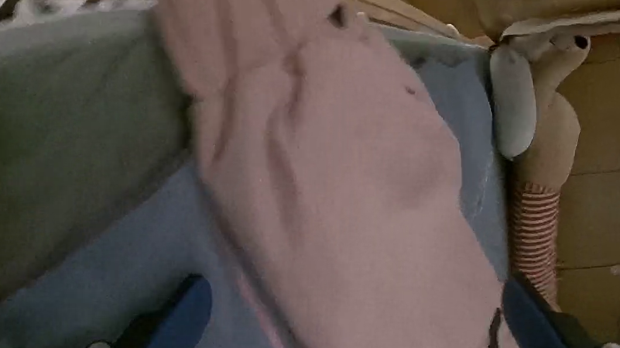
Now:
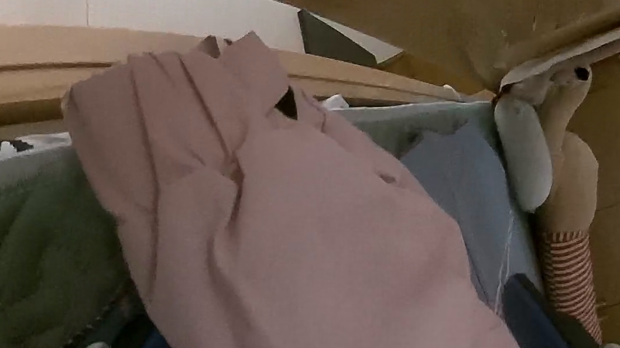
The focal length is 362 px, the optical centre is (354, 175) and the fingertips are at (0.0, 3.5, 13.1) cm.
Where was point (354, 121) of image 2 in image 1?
[386, 39]
